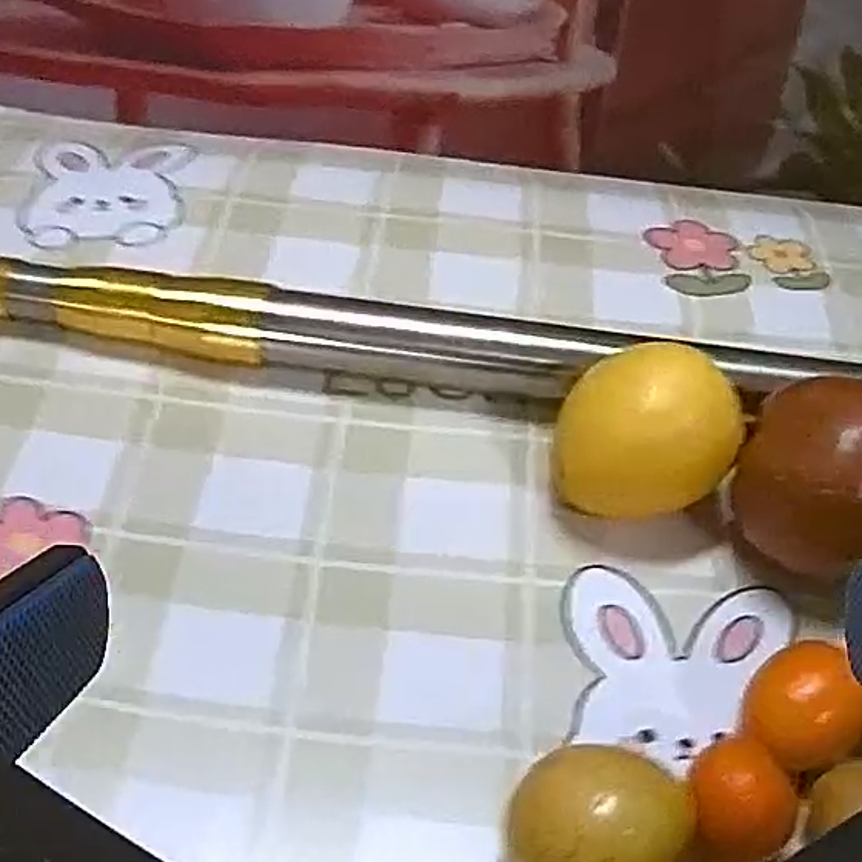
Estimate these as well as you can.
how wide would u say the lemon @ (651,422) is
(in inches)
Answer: 2.3in.
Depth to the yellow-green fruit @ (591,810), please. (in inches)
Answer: 9.6in.
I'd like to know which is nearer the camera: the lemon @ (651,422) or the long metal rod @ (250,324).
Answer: The lemon.
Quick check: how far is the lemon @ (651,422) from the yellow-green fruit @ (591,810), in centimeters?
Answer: 12.7cm.
